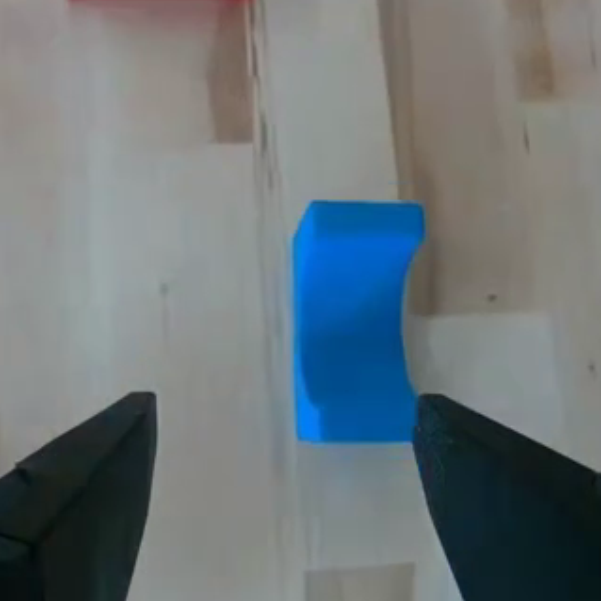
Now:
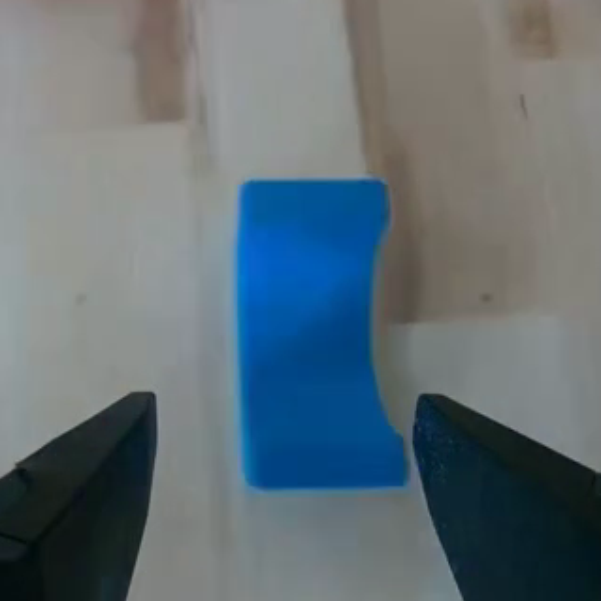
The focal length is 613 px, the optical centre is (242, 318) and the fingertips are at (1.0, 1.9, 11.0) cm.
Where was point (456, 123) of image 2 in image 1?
[473, 152]
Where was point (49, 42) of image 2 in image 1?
[135, 69]
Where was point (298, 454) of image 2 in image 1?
[344, 417]
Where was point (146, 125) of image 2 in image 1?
[216, 145]
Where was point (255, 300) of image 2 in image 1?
[312, 298]
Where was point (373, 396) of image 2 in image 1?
[403, 374]
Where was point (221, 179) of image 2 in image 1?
[280, 194]
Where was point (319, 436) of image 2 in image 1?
[364, 402]
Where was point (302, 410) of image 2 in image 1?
[351, 382]
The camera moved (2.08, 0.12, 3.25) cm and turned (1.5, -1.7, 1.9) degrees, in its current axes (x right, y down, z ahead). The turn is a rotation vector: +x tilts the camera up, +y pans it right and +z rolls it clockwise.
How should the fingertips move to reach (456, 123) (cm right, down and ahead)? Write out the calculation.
In image 1: (473, 152)
Lens distortion: small
With the camera's turn undone = (473, 152) rotated by (-1.5, 1.7, -1.9) degrees = (487, 159)
Parallax in y = 159 - 123 = 36 px
Pixels from centre = 159 - 318 = -159 px
Depth = (focal length × move down - pixels from centre × move ahead) / parallax = (613 × 0.12 - (-159) × 3.25) / 36 = (73.56 - (-516.75)) / 36 = 590.31 / 36 = 16.4 cm
Right of the camera = (x - centre x) × depth / focal length = (456 - 242) × 16.4 / 613 = 5.7 cm
Down from the camera = (y - centre y) × depth / focal length = (123 - 318) × 16.4 / 613 = -5.2 cm
Offset = (right, down, depth) - fingertips = (5.7, -5.2, 16.4) - (1.0, 1.9, 11.0) = (4.7, -7.1, 5.4) cm
Is that point where the fingertips would close? no
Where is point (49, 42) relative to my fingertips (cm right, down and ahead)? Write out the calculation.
In image 1: (135, 69)
Lens distortion: small
With the camera's turn undone = (135, 69) rotated by (-1.5, 1.7, -1.9) degrees = (147, 92)
Parallax in x = 147 - 49 = 98 px
Pixels from centre = 147 - 242 = -95 px
Depth = (focal length × move right - pixels from centre × move ahead) / parallax = (613 × 2.08 - (-95) × 3.25) / 98 = (1275.04 - (-308.75)) / 98 = 1583.79 / 98 = 16.2 cm
Right of the camera = (x - centre x) × depth / focal length = (49 - 242) × 16.2 / 613 = -5.1 cm
Down from the camera = (y - centre y) × depth / focal length = (42 - 318) × 16.2 / 613 = -7.3 cm
Offset = (right, down, depth) - fingertips = (-5.1, -7.3, 16.2) - (1.0, 1.9, 11.0) = (-6.1, -9.2, 5.2) cm
Is that point where the fingertips would close? no
